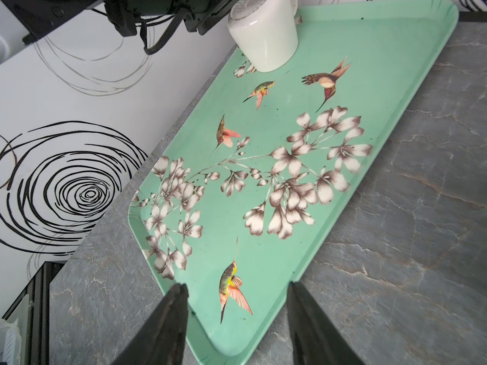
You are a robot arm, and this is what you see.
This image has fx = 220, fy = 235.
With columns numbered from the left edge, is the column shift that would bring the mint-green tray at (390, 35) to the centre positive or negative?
Negative
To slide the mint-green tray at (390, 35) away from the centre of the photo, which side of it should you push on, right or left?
Left
